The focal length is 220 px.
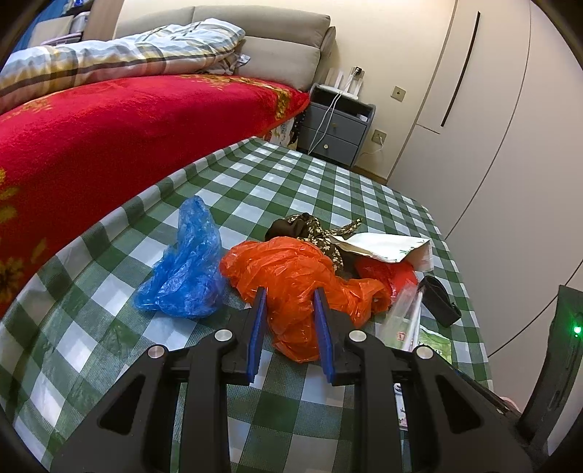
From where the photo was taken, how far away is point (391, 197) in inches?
18.71

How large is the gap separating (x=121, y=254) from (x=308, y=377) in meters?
0.192

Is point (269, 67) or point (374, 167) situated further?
point (374, 167)

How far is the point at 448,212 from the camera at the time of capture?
0.666 m

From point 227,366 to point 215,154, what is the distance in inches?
13.91

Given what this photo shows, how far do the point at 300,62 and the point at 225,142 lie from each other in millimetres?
902

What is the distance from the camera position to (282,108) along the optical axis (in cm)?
71.4

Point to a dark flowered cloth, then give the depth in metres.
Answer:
(313, 229), 0.226 metres

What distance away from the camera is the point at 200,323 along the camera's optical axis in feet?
0.488

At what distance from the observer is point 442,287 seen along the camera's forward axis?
0.228 m

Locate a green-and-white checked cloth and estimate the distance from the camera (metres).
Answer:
(299, 175), 0.406 metres

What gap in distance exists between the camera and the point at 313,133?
1057 mm

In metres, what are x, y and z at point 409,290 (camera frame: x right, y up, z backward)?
(0.128, -0.058, -0.214)

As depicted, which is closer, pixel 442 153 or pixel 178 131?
pixel 178 131

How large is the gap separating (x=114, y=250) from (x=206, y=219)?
101 millimetres

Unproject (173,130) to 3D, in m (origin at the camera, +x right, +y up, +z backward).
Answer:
(-0.154, 0.140, -0.240)

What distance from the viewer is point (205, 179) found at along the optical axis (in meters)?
0.303

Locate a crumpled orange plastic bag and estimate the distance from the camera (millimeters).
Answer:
(292, 277), 115 millimeters

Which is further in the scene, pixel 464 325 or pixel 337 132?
pixel 337 132

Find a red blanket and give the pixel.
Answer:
[109,124]

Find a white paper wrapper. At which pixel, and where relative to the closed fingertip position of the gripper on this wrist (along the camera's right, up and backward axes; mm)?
(383, 247), offset (95, 24, -88)

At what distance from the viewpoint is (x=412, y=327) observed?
0.191m

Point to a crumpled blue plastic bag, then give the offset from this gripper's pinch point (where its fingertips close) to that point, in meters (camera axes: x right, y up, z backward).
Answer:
[186,269], offset (-0.075, 0.012, -0.017)
